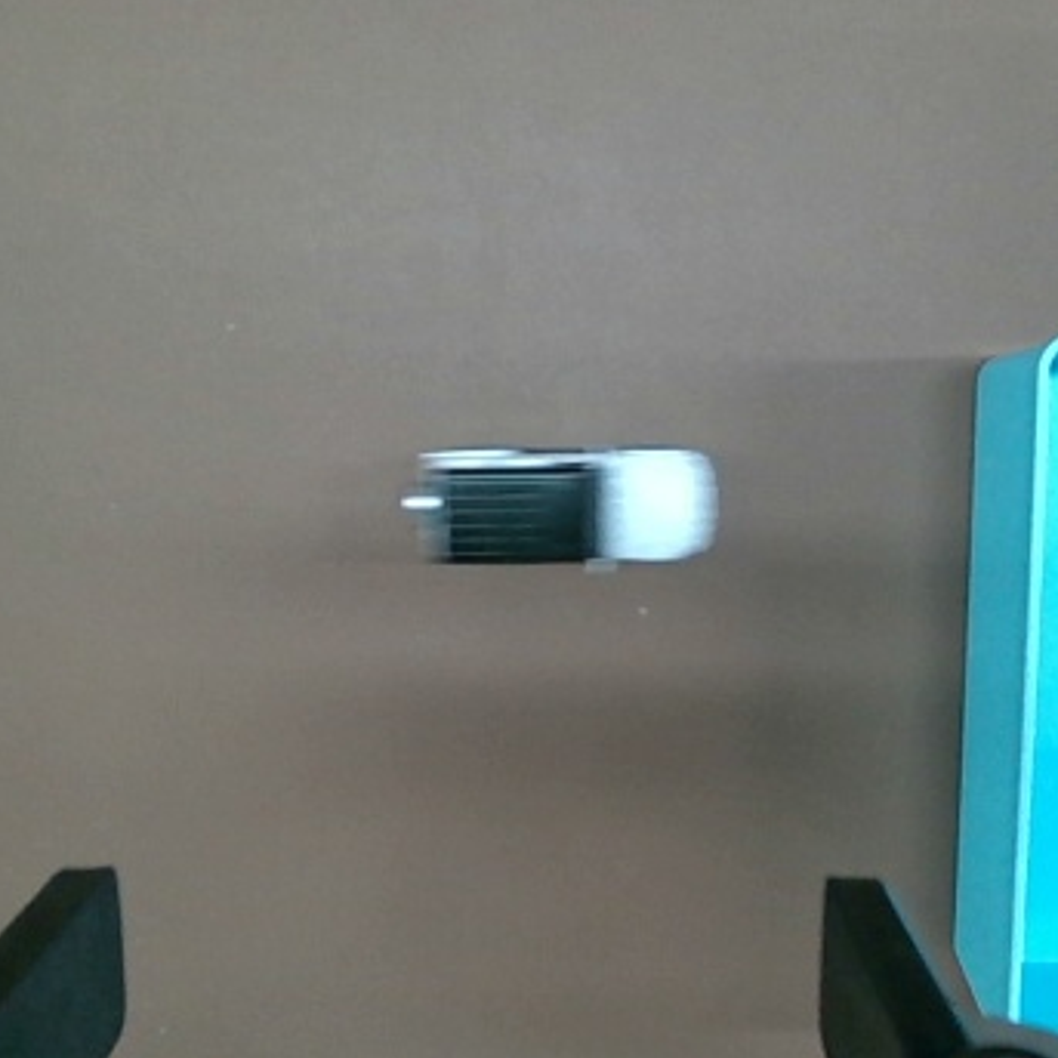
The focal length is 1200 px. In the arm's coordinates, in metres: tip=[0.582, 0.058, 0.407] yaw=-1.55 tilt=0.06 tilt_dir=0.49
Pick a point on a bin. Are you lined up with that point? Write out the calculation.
Bin: at (997, 655)
Where the gripper would land: (554, 541)
Offset right in the picture ≈ 0.197 m
Offset up in the picture ≈ -0.047 m
Picture right, in the arm's axes = (cos(yaw), sin(yaw)) = (cos(-1.55), sin(-1.55)) = (0.021, -1.000)
Picture up, in the arm's axes = (-sin(yaw), cos(yaw)) = (1.000, 0.021)
Move = offset right × picture right + offset up × picture up = 0.197 × (0.021, -1.000) + (-0.047) × (1.000, 0.021) = (-0.043, -0.198) m
Target = tip + move = (0.582, 0.058) + (-0.043, -0.198) = (0.539, -0.140) m
Length of the move = √((-0.043)² + (-0.198)²) = 0.203 m
Lined up (within 0.02 m)? 0.203 ≥ 0.02, so no
